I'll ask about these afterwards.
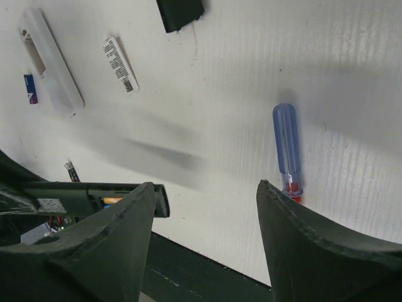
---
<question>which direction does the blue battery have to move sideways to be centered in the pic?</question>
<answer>right</answer>
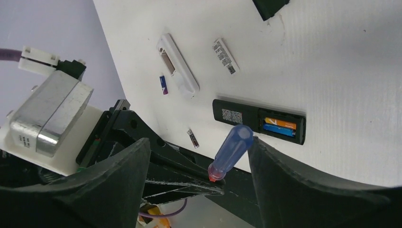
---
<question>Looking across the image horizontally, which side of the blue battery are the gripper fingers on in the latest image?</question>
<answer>left</answer>
